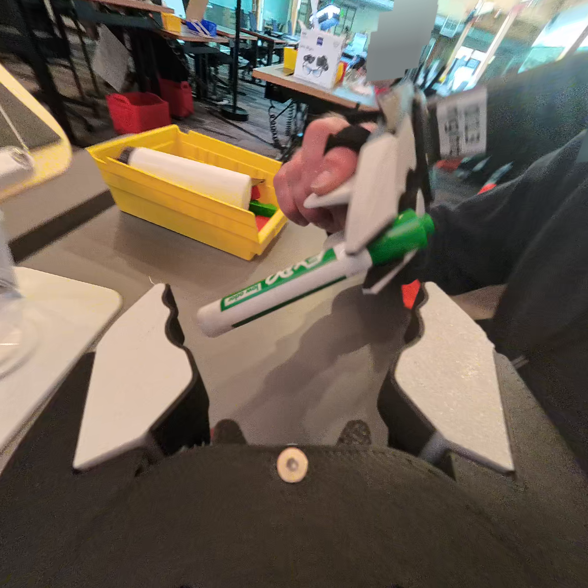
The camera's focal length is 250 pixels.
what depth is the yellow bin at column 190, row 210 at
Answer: Approximately 39.1cm.
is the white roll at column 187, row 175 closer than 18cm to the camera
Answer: No
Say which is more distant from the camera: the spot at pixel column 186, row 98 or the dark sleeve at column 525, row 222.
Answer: Farther: the spot at pixel column 186, row 98
